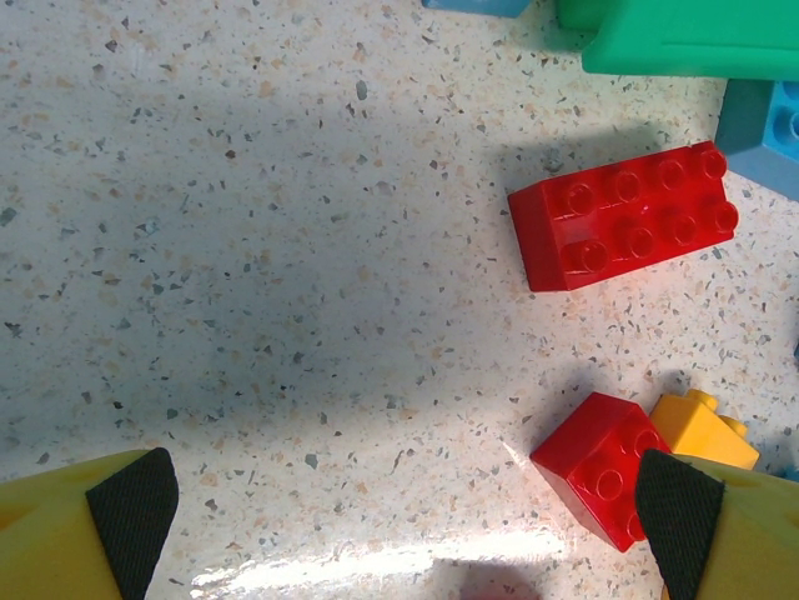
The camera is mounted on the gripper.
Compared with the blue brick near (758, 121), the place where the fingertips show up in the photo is lower.
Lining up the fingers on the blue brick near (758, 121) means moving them 4.5 in to the right and 2.1 in up.
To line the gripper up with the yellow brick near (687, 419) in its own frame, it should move 3.5 in to the right and 1.2 in down.
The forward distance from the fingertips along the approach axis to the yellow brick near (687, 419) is 2.1 in.
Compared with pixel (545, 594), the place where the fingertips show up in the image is higher.
